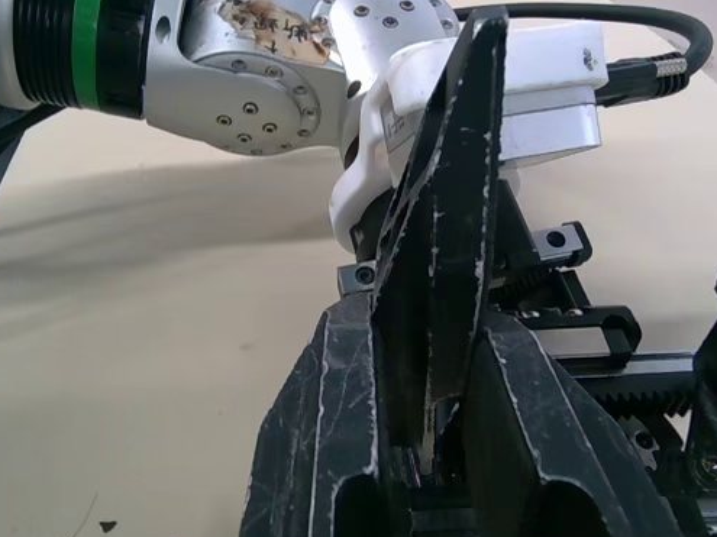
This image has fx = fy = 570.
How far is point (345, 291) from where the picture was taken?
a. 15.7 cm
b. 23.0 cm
a
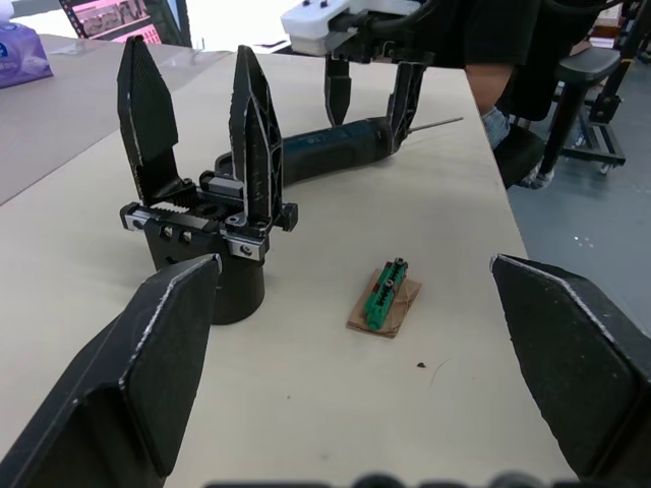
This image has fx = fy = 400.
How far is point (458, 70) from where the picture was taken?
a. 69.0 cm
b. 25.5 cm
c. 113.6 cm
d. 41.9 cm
a
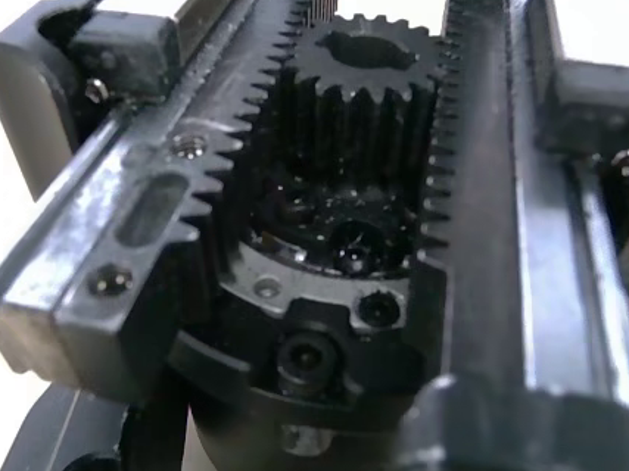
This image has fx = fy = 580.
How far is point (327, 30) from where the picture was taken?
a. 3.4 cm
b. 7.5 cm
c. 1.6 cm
b
